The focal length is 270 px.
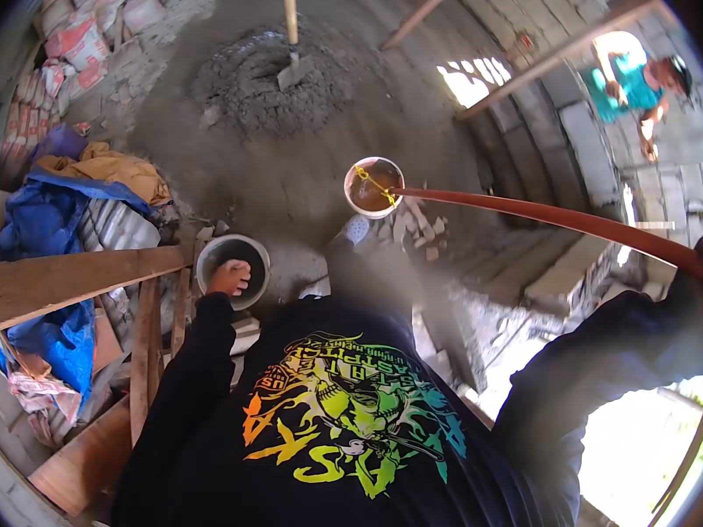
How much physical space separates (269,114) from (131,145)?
3.070ft

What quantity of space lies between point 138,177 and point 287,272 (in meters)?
0.929

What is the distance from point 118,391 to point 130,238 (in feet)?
3.438

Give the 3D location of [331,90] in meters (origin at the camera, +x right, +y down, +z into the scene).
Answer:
(-0.097, -0.928, 1.235)

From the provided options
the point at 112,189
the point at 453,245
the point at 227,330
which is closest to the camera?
the point at 227,330

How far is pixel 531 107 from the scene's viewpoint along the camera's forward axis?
0.923 m

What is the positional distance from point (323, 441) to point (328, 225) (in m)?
1.271

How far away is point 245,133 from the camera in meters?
1.253

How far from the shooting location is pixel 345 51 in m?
1.241

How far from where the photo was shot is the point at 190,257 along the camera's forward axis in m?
1.145

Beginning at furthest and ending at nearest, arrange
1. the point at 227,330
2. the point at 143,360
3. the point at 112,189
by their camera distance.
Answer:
the point at 112,189 → the point at 143,360 → the point at 227,330

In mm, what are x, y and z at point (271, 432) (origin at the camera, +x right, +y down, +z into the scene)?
(-61, 133, 176)

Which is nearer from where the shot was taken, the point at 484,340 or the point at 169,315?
the point at 169,315

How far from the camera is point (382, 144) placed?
1.395 m

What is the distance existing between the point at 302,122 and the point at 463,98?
110.2 centimetres

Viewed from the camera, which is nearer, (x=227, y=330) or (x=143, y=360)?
(x=227, y=330)

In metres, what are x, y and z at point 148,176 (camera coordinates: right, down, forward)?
(-0.998, -0.442, 1.012)

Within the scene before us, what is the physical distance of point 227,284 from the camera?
53.7 centimetres

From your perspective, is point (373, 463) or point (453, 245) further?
point (453, 245)

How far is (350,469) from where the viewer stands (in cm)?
15.8

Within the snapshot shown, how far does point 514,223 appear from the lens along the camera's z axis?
146.1 centimetres

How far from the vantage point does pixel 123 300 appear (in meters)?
0.829

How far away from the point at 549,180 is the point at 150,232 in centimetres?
192.3
